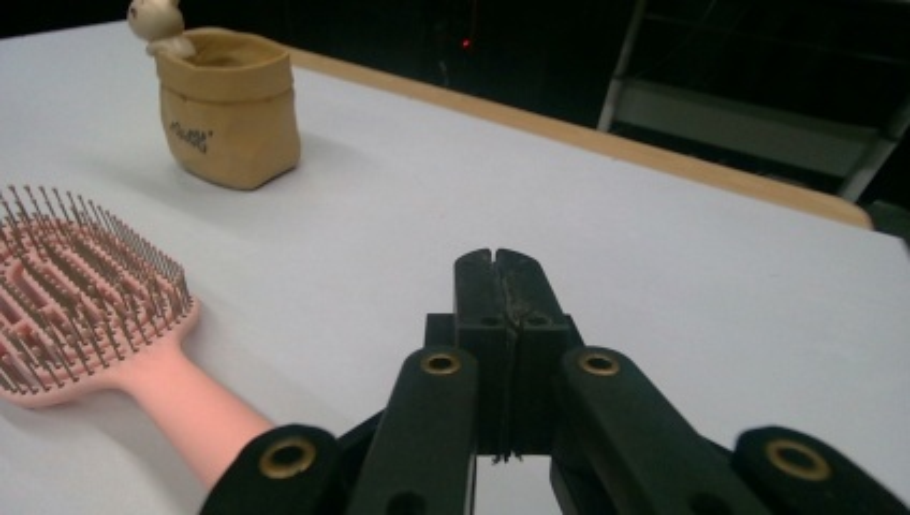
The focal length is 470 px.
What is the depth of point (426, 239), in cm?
27.3
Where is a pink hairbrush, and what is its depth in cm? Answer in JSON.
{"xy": [99, 307], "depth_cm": 18.4}
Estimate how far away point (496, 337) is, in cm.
7.3
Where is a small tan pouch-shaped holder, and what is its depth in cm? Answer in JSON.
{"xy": [228, 119], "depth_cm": 26.7}
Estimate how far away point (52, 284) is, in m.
0.192
